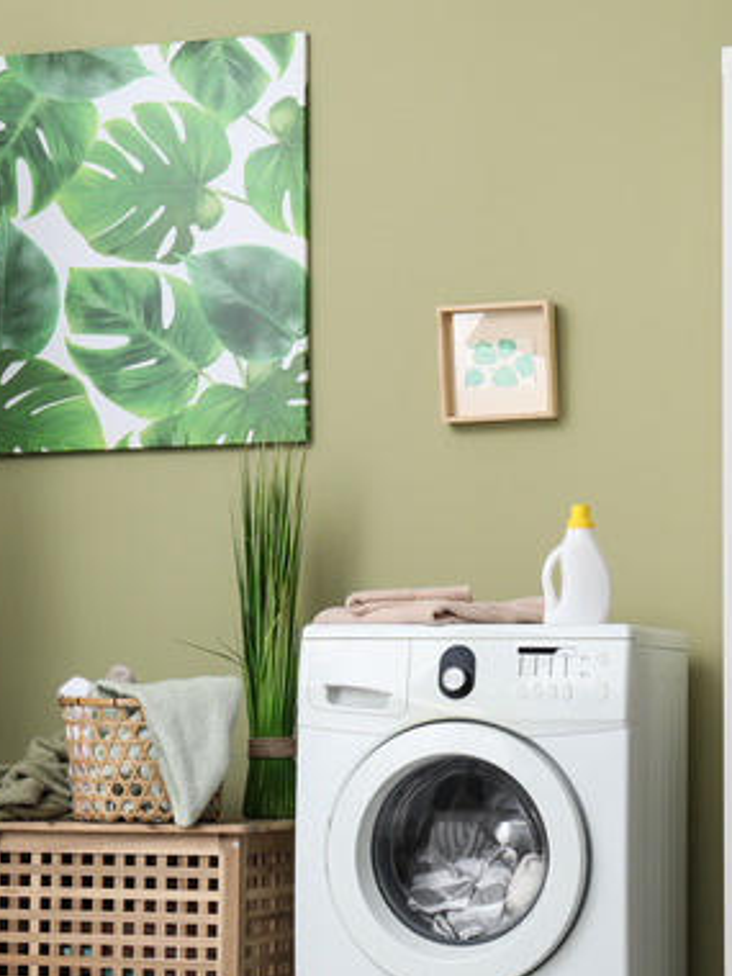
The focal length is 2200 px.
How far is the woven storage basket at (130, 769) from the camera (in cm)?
404.3
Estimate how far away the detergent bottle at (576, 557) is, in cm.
390.2
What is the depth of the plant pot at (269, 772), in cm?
426.6
